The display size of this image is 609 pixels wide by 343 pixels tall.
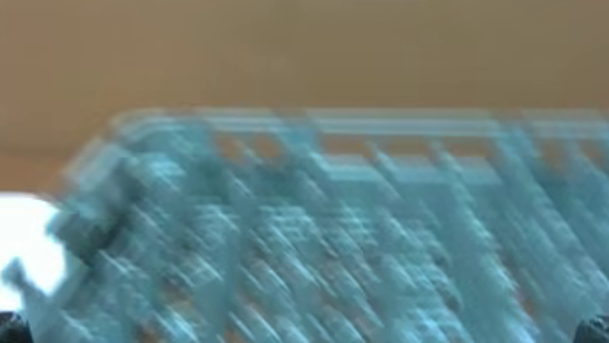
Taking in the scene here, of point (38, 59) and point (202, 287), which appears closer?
point (202, 287)

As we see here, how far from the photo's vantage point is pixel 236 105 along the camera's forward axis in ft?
2.104

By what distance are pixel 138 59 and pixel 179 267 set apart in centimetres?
28.8

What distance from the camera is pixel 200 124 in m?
0.510

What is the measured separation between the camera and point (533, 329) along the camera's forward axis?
0.396 metres

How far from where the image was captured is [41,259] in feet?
1.128

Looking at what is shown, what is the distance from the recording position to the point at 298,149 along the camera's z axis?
0.512 m

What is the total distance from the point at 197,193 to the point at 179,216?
0.095 ft

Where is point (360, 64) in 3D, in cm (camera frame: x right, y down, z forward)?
(5.8, -11.3, 59.7)

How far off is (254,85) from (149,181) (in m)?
0.175

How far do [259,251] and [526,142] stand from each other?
0.845 ft

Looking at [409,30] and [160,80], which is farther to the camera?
[160,80]

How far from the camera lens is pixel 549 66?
56.3cm

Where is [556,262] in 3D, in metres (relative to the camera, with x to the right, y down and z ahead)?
(0.200, 0.072, 0.461)

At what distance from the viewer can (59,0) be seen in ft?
2.059

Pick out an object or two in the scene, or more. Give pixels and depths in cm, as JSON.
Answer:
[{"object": "rack", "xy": [429, 280], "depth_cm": 44.5}]

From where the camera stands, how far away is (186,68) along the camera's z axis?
633mm

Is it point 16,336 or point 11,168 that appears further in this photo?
point 11,168
